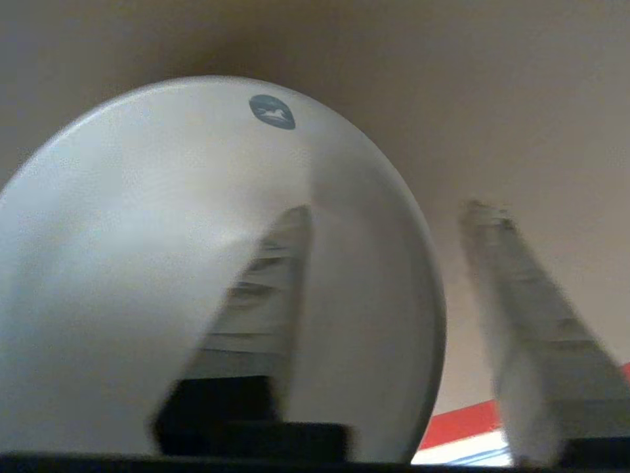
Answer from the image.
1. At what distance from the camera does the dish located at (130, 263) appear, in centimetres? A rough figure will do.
About 15 centimetres.
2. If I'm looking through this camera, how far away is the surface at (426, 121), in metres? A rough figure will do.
About 0.17 metres.
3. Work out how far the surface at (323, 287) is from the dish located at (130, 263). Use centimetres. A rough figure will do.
About 7 centimetres.
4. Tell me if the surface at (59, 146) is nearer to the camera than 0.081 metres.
No.
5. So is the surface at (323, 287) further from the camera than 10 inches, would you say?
No.
